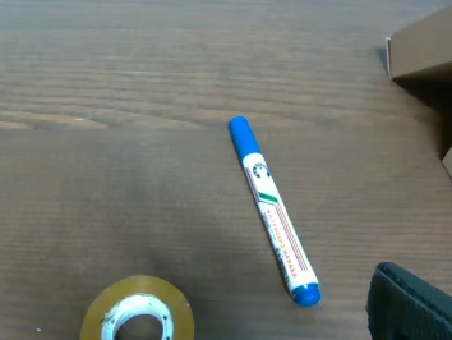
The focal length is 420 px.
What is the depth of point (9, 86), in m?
0.361
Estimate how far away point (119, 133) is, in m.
0.321
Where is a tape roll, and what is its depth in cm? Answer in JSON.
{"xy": [138, 295], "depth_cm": 21.6}
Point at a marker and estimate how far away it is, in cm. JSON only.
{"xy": [294, 265], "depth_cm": 23.0}
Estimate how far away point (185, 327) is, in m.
0.204
